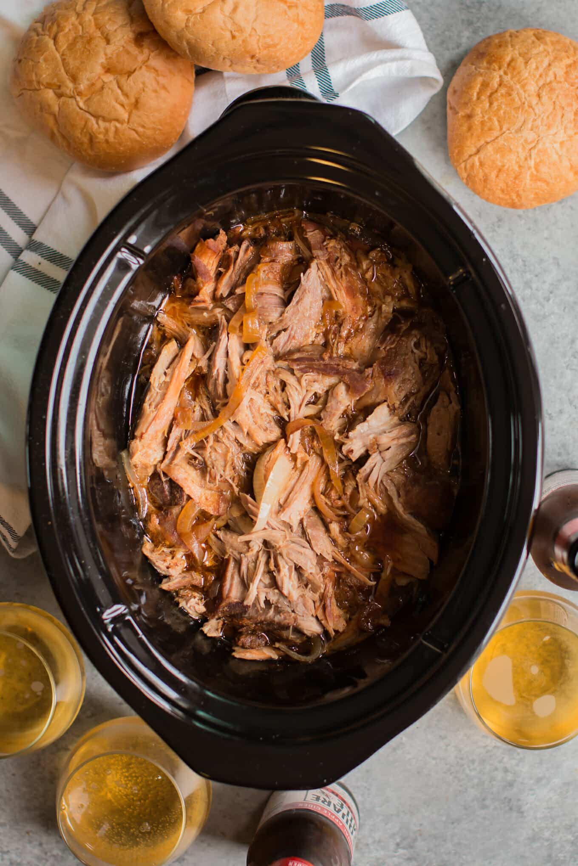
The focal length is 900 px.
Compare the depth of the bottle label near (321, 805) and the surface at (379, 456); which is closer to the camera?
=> surface at (379, 456)
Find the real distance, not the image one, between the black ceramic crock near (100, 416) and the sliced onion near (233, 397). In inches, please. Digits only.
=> 2.8
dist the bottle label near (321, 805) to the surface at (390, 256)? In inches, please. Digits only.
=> 13.7
